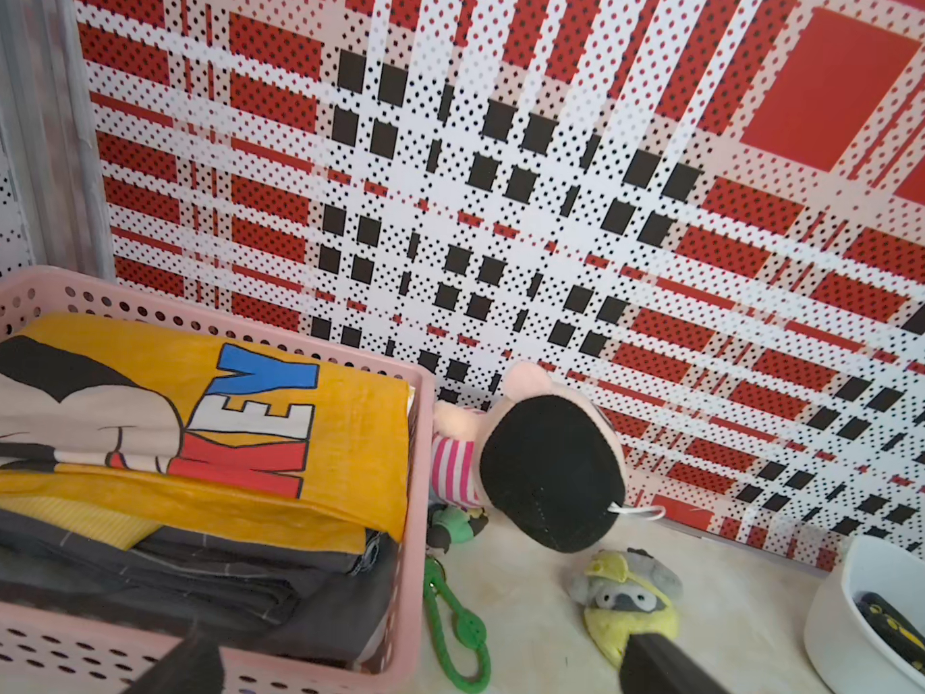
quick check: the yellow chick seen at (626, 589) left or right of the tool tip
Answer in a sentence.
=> To bring the tool in line with the yellow chick seen at (626, 589), nudge it right.
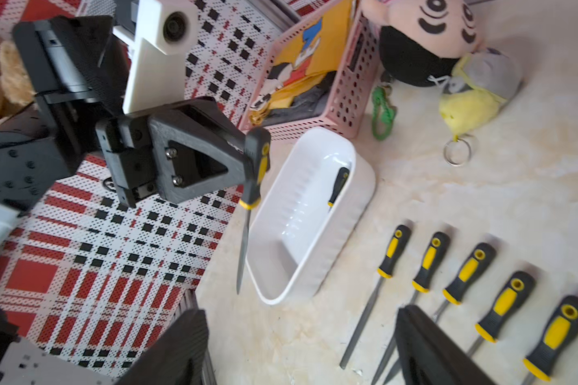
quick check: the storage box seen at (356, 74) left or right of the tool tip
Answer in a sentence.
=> To bring the tool in line with the storage box seen at (356, 74), nudge it right.
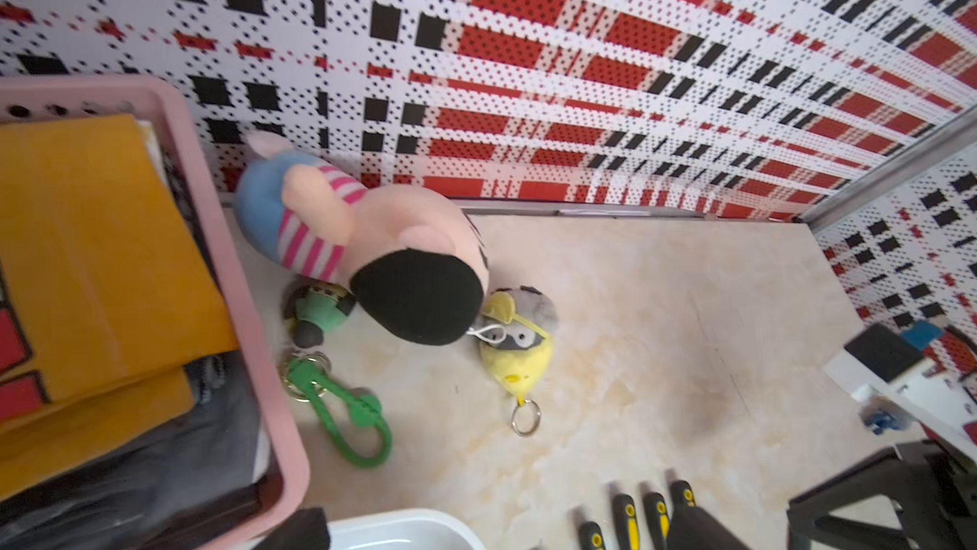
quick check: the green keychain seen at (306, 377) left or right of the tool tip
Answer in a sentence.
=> To bring the tool in line with the green keychain seen at (306, 377), nudge it left.
